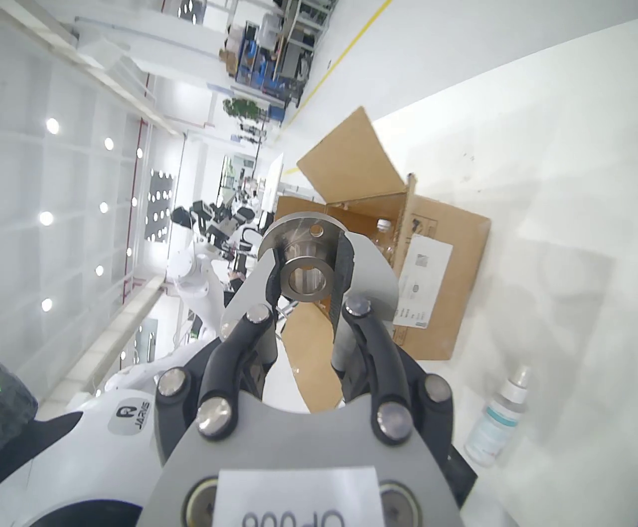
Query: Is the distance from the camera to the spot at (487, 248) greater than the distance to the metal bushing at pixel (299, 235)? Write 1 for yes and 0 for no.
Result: 1
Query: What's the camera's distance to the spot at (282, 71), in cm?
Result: Approximately 472 centimeters.
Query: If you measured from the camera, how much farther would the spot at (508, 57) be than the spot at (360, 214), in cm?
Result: Approximately 36 centimeters.
